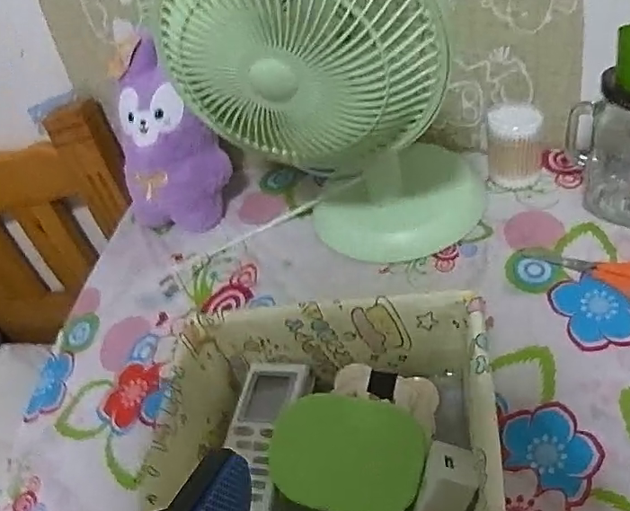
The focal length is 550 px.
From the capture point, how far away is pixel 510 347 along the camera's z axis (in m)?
0.40

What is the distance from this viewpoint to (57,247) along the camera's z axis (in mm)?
807

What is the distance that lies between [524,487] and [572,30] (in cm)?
43.5

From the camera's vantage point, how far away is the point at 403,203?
52.3 centimetres

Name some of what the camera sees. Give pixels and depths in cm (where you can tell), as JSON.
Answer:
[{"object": "green rounded case", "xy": [348, 447], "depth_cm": 31.4}, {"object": "swab jar", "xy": [513, 147], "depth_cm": 50.2}, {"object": "white remote control", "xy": [257, 412], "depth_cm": 35.4}, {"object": "purple plush", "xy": [166, 144], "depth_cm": 55.7}, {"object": "glass mug", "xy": [628, 151]}, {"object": "black band", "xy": [383, 388]}]

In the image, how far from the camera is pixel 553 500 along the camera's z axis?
1.007ft

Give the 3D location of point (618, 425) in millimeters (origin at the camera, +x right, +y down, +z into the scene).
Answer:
(208, 118, 329)

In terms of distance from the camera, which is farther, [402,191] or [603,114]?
[402,191]

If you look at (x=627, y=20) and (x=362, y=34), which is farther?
(x=627, y=20)

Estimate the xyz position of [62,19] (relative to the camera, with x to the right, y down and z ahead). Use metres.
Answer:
(-0.316, -0.282, 0.575)

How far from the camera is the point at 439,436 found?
35.6 centimetres

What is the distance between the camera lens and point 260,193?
25.03 inches

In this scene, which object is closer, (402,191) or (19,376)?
(402,191)

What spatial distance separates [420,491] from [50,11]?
2.095ft

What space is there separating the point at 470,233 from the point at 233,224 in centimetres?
25.7

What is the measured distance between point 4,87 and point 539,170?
688 millimetres

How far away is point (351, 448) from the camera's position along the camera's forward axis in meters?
0.31

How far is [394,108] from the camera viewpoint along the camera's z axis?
0.36m
